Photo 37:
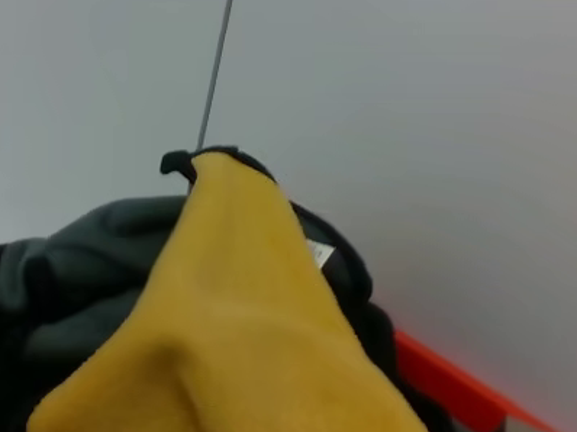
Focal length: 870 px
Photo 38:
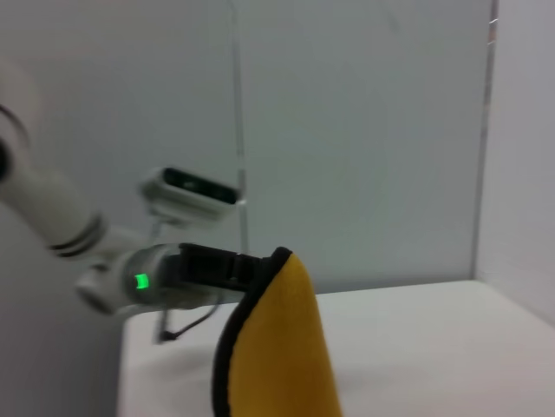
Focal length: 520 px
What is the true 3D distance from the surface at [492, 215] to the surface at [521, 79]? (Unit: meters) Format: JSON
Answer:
{"result_m": 0.213}
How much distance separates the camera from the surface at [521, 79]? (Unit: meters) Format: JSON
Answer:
{"result_m": 0.736}
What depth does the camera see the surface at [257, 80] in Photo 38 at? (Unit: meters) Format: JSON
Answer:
{"result_m": 0.733}
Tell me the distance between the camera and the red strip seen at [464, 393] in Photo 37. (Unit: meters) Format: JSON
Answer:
{"result_m": 0.475}
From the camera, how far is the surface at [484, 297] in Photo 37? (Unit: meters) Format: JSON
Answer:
{"result_m": 0.472}
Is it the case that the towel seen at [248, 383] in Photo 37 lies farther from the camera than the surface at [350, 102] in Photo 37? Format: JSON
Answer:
{"result": false}
